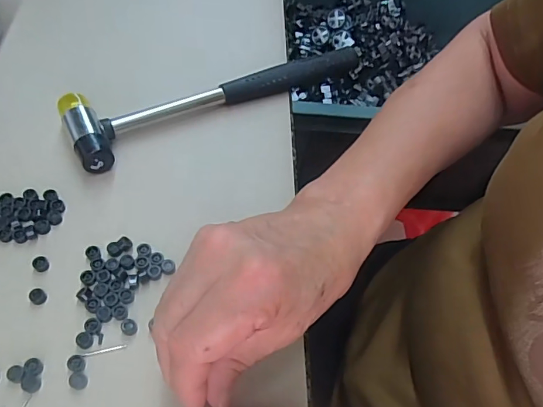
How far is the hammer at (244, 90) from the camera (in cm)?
35.8
